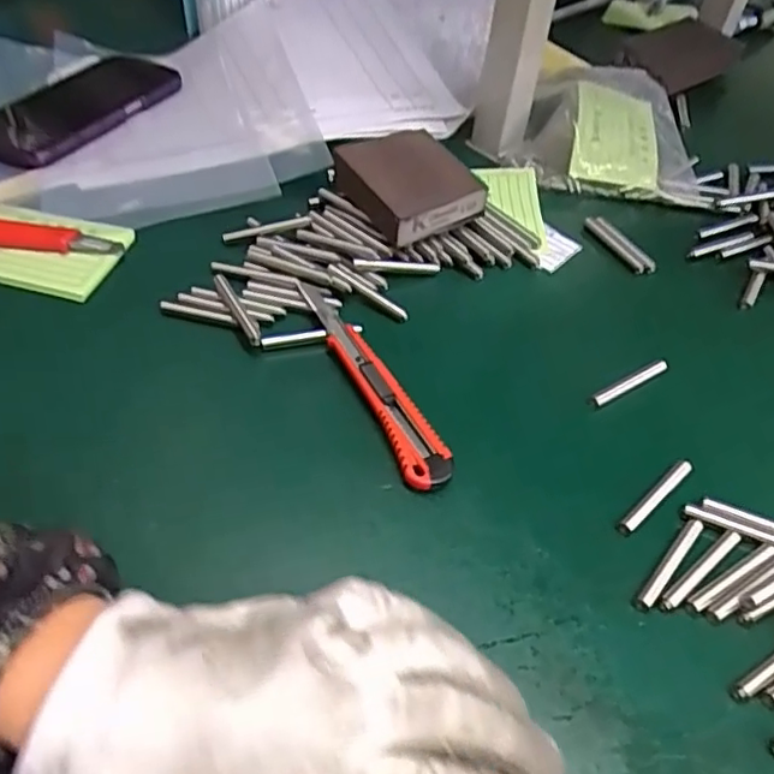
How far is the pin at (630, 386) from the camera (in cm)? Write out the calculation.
Edge pixels: (592, 403), (667, 363)
Physical size parallel to the image plane ≈ 4.8 cm
Apparent size = √((667 - 592)² + (403 - 363)²) = 85 px
Focal length ≈ 720 px
Depth = focal length · physical size / apparent size = 720 · 4.8 / 85 = 40.7 cm
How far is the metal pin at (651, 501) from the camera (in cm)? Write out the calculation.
Edge pixels: (689, 461), (621, 532)
Physical size parallel to the image plane ≈ 4.9 cm
Apparent size = √((689 - 621)² + (532 - 461)²) = 98 px
Depth = focal length · physical size / apparent size = 720 · 4.9 / 98 = 36.0 cm
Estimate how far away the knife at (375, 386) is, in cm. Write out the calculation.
Edge pixels: (305, 283), (424, 492)
Physical size parallel to the image plane ≈ 13.2 cm
Apparent size = √((424 - 305)² + (492 - 283)²) = 241 px
Depth = focal length · physical size / apparent size = 720 · 13.2 / 241 = 39.4 cm
